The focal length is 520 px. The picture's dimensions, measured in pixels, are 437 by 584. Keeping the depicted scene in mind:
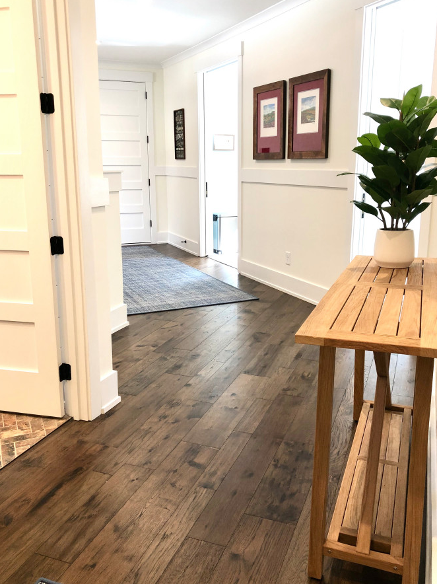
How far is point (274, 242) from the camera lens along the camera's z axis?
4900mm

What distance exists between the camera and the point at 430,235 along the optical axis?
3.12m

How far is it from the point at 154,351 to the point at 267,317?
106cm

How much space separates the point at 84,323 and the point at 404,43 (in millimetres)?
2699

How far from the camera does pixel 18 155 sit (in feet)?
7.21

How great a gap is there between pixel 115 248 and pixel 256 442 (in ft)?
6.41

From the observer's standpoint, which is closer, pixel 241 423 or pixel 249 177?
pixel 241 423

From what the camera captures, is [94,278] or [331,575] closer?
[331,575]

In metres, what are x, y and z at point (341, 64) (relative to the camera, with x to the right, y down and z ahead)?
(0.90, -1.66, 3.76)

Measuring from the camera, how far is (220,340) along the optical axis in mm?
3556

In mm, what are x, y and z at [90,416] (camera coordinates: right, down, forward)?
(-607, 591, 2472)

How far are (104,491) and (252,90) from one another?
4.08 meters

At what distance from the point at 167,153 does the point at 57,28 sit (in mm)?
5439

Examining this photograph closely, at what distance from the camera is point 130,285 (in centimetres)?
513

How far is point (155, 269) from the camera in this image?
588 centimetres

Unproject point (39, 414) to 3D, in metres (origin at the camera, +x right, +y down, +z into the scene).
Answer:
(-0.86, 0.59, 2.50)

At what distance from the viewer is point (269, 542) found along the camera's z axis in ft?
5.53

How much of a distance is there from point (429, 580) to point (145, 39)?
18.9ft

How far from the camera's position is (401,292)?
167cm

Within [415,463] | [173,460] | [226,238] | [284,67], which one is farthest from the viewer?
[226,238]

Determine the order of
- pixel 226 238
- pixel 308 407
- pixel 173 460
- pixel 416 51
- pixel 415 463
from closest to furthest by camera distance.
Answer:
pixel 415 463, pixel 173 460, pixel 308 407, pixel 416 51, pixel 226 238

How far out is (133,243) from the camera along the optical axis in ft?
25.2

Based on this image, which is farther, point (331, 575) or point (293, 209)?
point (293, 209)
